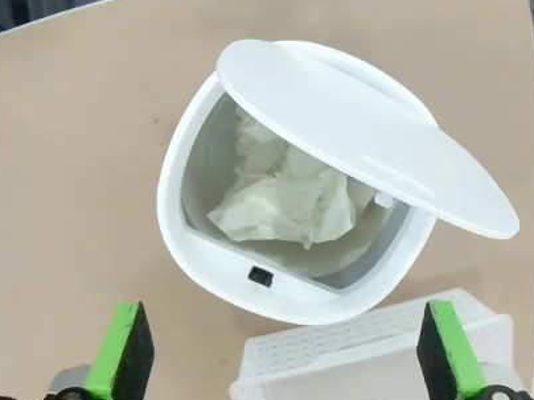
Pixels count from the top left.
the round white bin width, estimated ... 5 inches
